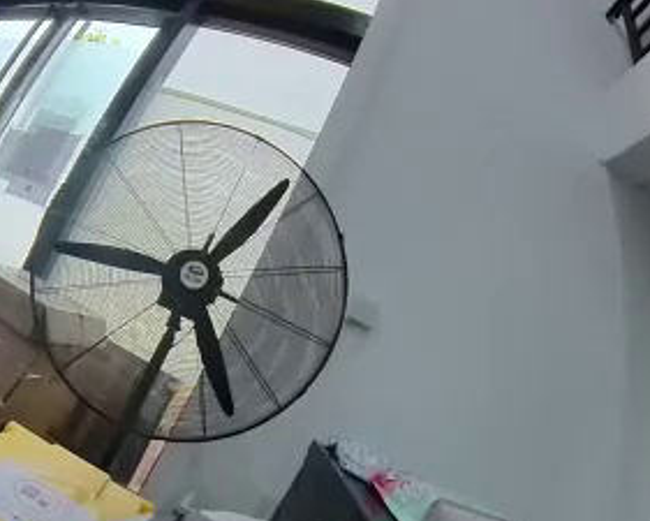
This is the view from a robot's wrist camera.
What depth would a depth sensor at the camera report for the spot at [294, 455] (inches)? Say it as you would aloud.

thirty-nine inches

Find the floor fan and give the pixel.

[193, 281]

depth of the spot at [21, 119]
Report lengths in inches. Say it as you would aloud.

fifty-eight inches

